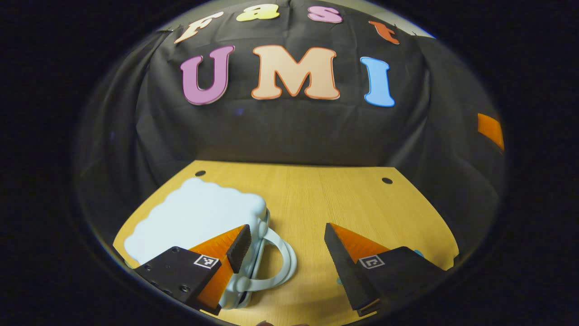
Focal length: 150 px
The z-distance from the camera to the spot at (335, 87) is 478 millimetres.
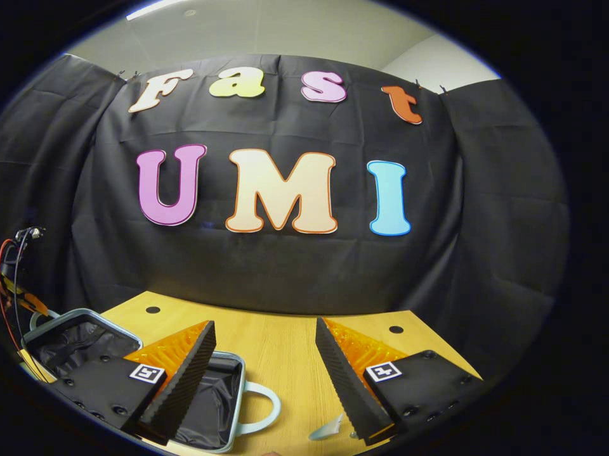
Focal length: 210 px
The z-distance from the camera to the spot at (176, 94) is 576 millimetres.
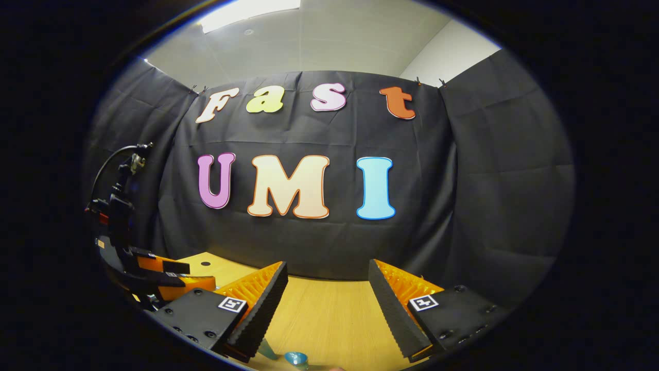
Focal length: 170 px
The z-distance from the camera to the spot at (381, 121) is 767 millimetres.
